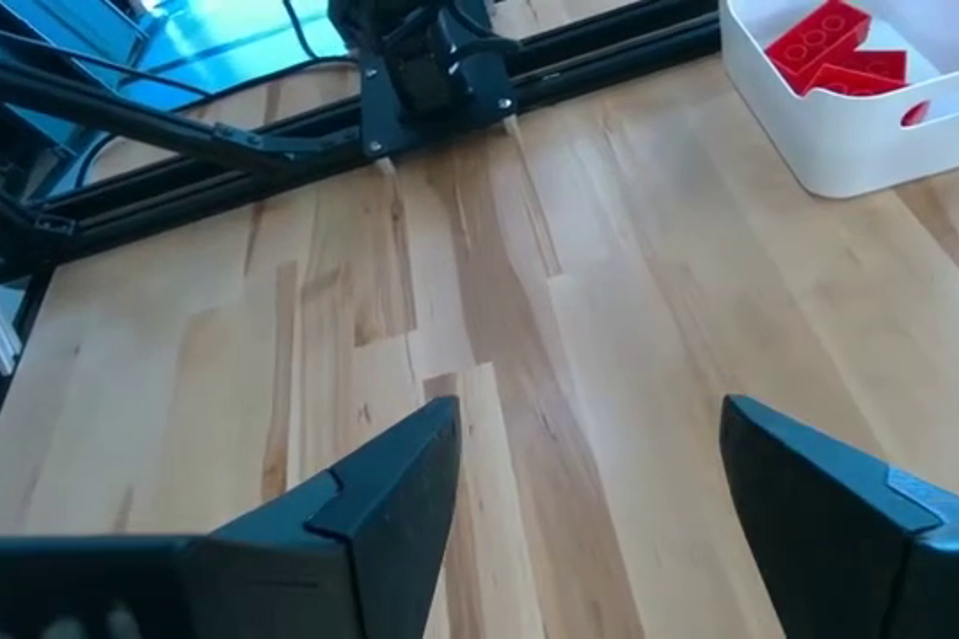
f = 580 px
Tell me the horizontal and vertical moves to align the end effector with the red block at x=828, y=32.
right by 19.0 cm and up by 10.5 cm
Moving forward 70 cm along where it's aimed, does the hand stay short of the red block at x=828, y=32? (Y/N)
N
